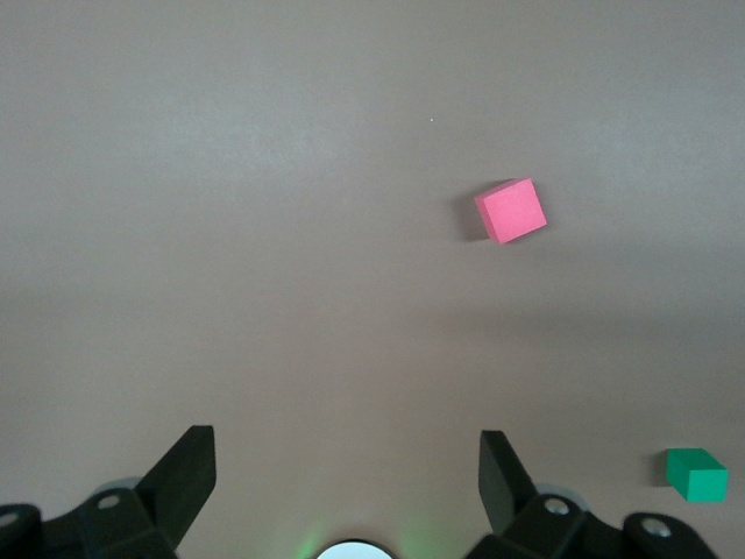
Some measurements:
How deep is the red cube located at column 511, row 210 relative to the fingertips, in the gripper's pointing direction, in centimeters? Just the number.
37.8
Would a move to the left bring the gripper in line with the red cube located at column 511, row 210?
No
